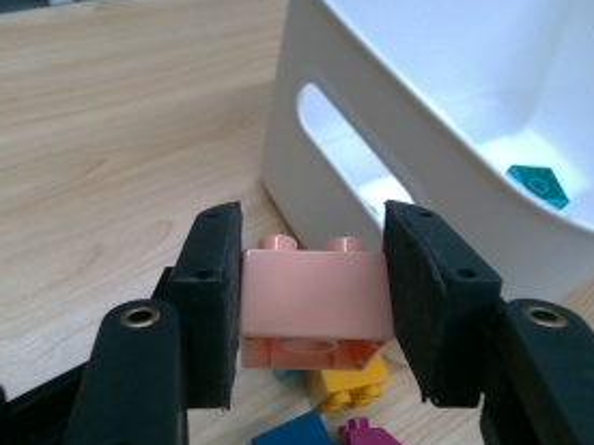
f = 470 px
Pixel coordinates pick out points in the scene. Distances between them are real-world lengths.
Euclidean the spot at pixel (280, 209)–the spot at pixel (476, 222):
147 millimetres.
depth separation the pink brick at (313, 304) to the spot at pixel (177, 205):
187 millimetres.
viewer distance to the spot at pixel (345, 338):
98 millimetres.
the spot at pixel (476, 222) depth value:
153 millimetres.
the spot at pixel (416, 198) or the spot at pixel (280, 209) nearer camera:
The spot at pixel (416, 198).
